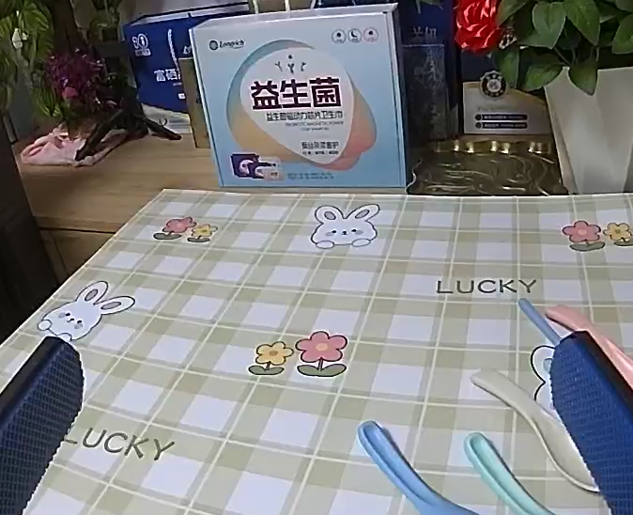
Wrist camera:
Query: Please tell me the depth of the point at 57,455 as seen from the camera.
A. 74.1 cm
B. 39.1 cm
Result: B
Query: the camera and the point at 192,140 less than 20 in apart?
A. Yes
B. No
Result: B
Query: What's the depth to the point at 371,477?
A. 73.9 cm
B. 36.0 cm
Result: B
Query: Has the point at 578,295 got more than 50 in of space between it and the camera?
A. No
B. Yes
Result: A
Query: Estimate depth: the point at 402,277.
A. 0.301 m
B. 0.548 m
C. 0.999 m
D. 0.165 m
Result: B
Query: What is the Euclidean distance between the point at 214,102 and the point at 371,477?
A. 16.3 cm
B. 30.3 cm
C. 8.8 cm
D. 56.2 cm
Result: D
